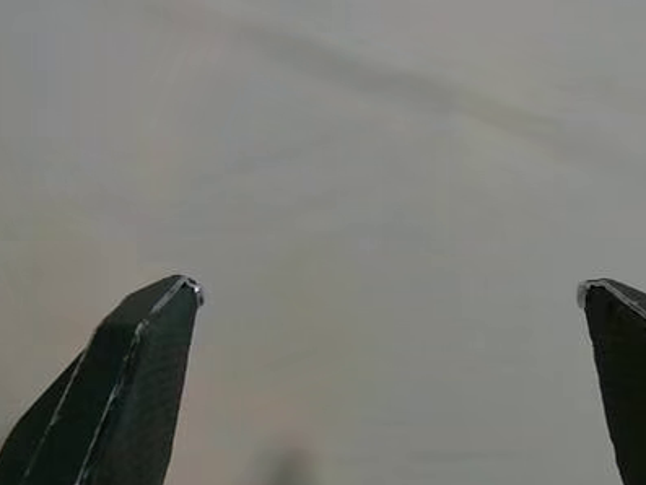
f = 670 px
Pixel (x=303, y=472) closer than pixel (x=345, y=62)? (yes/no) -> yes
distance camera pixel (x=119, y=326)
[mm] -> roughly 82 millimetres
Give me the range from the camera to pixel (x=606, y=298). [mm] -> roughly 97 millimetres
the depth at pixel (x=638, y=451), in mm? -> roughly 84 millimetres
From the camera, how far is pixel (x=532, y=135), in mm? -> roughly 198 millimetres
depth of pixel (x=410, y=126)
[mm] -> roughly 192 millimetres
